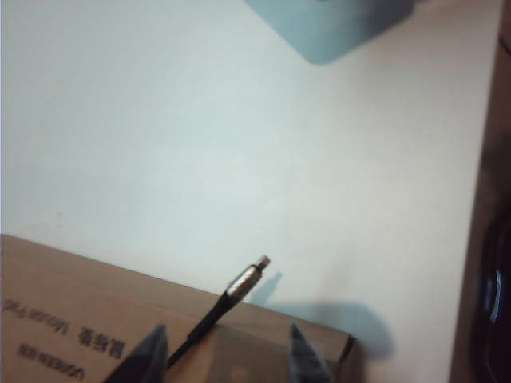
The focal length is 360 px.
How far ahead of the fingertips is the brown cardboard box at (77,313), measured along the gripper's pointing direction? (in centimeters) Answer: That'd be 7.3 centimeters.
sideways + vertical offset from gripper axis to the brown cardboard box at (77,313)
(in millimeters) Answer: The gripper should go 90 millimeters left and 71 millimeters down.
